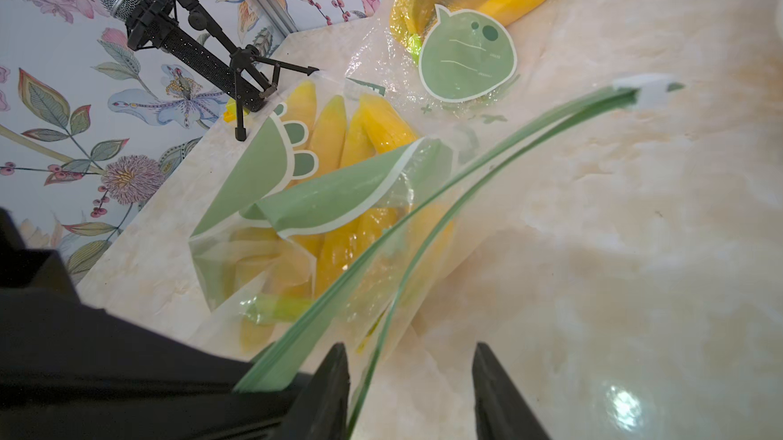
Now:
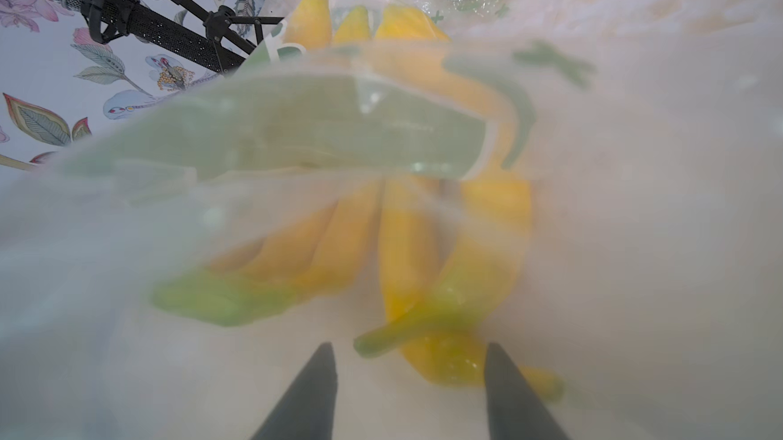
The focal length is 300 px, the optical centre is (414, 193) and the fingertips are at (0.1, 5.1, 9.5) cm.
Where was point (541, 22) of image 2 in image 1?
[499, 132]
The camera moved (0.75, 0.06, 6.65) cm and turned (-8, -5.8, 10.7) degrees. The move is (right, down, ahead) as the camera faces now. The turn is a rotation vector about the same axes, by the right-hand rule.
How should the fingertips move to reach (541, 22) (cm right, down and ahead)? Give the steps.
Same point in image 1: (499, 132)
Lens distortion: small, but non-square pixels can throw off triangulation
Depth by eye ≈ 20.4 cm
Right of the camera ≈ 8.6 cm
Down from the camera ≈ -10.9 cm
From the fingertips = (right, down, depth) − fingertips = (8.6, -10.9, 20.4) − (0.1, 5.1, 9.5) = (8.5, -16.0, 10.9) cm
Between the fingers? no
